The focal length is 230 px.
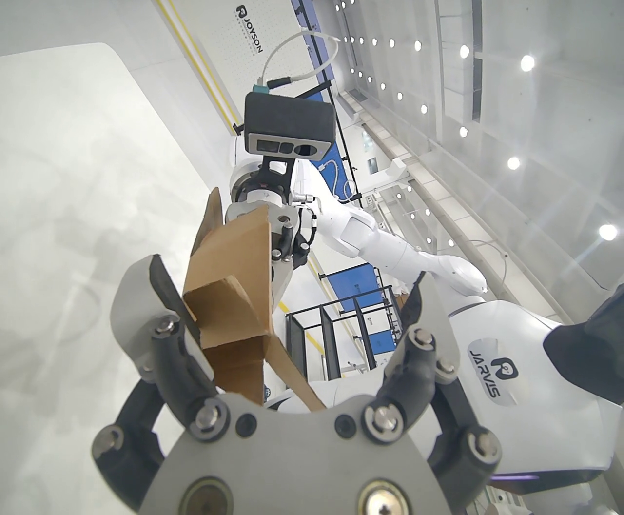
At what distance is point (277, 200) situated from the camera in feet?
0.802

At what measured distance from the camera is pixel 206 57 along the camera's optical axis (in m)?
2.196

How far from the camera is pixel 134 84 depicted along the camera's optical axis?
0.438 meters

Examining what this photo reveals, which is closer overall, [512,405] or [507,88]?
[512,405]

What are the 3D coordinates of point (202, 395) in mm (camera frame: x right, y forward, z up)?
(-27, 63, -37)

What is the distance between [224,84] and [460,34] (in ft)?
11.981

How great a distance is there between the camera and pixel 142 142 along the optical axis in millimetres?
421

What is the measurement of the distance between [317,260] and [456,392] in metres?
3.974

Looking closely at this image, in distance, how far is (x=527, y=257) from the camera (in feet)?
11.571

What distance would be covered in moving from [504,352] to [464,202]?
529.3cm

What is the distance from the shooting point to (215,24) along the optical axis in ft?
6.615

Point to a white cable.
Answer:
(315,72)

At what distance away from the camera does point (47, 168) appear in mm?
252

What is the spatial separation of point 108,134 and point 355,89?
7236 millimetres

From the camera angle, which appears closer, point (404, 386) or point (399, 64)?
point (404, 386)

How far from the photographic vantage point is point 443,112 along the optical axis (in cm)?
418.5

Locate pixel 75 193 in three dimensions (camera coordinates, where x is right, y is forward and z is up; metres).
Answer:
(-0.283, 0.280, 0.086)
